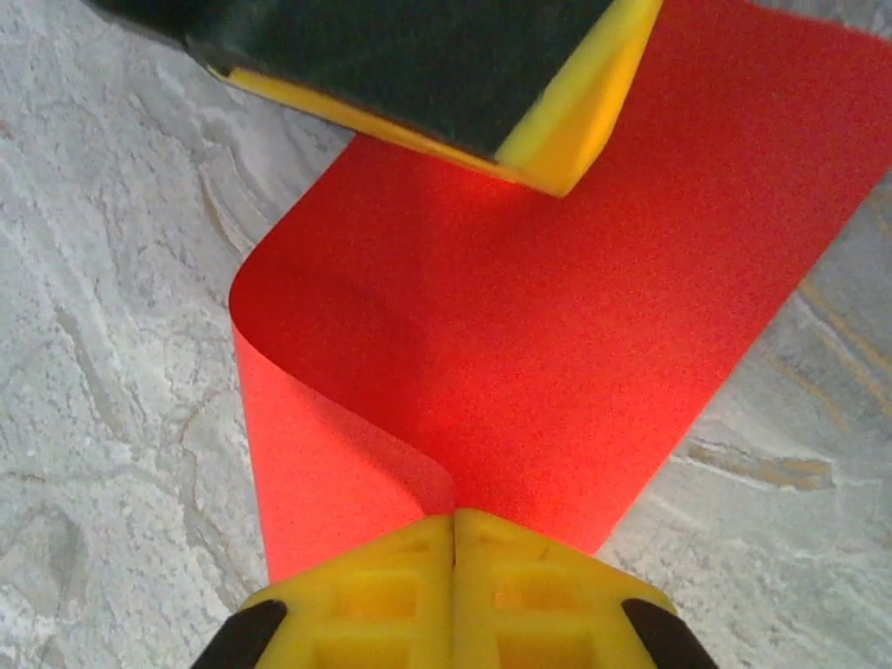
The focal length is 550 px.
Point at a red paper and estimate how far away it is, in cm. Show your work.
Location: (524, 335)
Edges: (355, 139), (703, 405)
Apparent size = sqrt((703 - 355)^2 + (405 - 139)^2) = 438 px
Actual size: about 9.7 cm
Depth = focal length * actual size / apparent size = 550 * 9.7 / 438 = 12.2 cm
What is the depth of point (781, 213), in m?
0.101
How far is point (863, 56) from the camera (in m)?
0.099
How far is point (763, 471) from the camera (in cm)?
10.0
